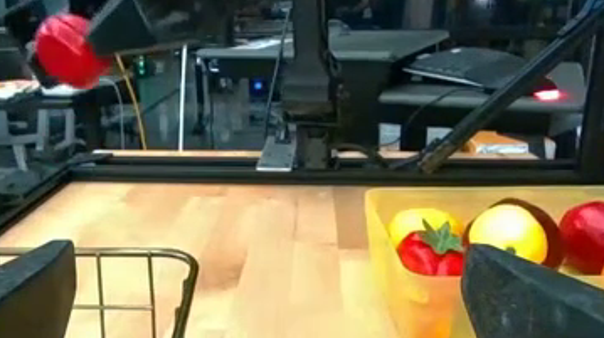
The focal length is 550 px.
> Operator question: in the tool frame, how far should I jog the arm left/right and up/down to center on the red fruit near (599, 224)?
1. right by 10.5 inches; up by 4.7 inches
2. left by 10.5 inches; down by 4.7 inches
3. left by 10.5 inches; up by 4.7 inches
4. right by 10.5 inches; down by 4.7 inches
4
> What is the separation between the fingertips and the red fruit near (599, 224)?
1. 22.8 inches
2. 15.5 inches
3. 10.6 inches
2
